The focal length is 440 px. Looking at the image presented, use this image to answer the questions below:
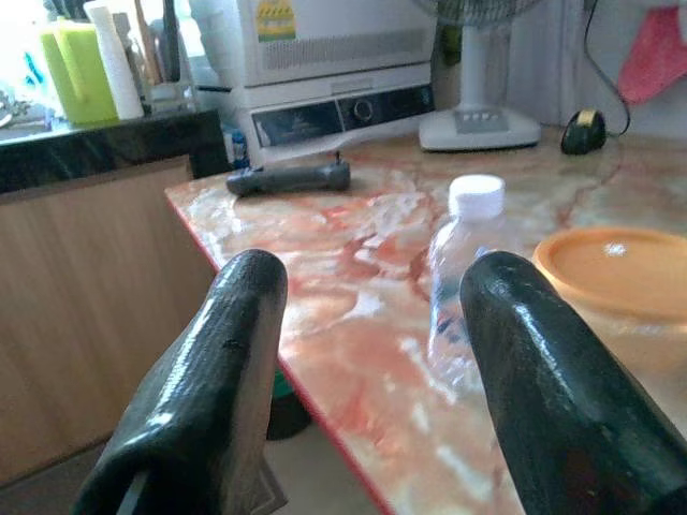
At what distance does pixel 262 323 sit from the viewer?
79 millimetres

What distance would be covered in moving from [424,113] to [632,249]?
3.335 feet

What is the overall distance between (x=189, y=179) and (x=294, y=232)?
0.634 m

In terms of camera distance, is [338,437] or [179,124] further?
[179,124]

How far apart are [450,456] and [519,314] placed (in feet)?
0.648

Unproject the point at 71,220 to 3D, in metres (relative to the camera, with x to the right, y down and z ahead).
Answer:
(-0.629, -0.072, 0.994)

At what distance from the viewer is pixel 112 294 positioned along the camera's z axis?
3.624 ft

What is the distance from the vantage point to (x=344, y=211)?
618mm

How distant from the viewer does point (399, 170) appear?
2.600 feet

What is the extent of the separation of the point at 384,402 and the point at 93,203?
37.97 inches

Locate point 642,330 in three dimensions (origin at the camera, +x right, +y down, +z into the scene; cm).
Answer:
(17.2, 4.6, 25.4)

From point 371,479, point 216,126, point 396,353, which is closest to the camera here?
point 371,479

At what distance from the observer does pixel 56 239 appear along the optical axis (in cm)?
99.2

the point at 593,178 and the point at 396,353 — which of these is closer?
the point at 396,353

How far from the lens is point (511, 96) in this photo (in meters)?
1.104

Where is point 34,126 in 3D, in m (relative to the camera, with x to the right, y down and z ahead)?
(-0.798, -0.322, 1.114)

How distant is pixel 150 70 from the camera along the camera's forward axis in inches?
40.71

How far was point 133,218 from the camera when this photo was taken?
1.062 meters

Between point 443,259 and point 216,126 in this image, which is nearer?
point 443,259

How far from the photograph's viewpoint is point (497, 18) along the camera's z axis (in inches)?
31.51

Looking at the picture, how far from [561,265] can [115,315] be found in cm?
112.0

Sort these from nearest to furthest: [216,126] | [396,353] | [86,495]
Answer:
[86,495] → [396,353] → [216,126]

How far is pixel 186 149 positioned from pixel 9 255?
0.450 metres
